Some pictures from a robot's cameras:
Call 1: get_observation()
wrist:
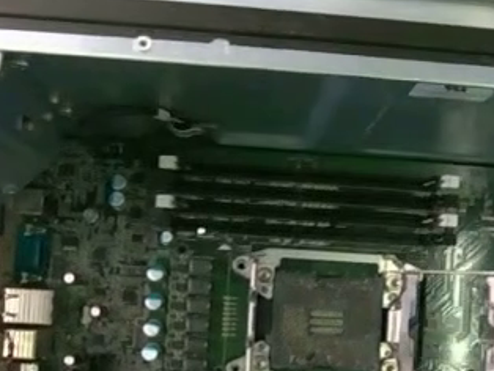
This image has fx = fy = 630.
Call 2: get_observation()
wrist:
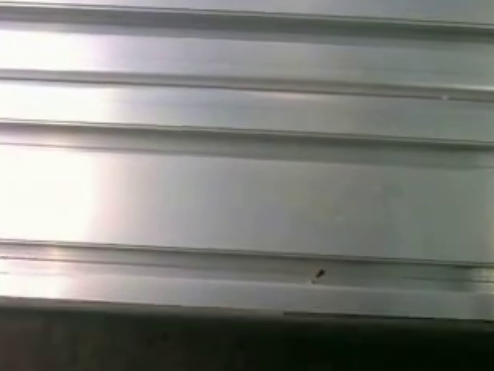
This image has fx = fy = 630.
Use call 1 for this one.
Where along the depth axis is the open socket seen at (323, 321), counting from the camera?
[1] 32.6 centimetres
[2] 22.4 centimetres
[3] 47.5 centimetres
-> 1
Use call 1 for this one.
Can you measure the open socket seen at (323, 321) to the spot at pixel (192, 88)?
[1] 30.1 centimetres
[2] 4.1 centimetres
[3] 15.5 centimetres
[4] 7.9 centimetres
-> 3
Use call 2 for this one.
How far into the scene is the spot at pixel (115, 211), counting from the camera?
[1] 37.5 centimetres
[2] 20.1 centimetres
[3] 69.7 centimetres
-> 2
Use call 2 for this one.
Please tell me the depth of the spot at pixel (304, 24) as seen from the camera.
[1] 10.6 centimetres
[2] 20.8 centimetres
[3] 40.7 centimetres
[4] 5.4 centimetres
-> 2
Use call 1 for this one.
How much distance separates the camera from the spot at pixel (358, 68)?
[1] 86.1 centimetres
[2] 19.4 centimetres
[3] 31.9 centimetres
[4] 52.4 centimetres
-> 2
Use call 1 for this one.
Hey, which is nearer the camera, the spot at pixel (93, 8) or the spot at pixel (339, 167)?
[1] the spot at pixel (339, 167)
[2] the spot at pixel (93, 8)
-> 2
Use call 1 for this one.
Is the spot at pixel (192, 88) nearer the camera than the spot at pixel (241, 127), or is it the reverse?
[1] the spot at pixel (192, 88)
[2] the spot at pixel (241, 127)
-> 1
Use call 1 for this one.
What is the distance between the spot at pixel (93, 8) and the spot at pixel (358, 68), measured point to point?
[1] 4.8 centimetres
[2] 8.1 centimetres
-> 2
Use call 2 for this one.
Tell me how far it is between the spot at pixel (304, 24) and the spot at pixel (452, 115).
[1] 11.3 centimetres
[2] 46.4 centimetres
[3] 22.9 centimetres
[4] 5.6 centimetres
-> 4
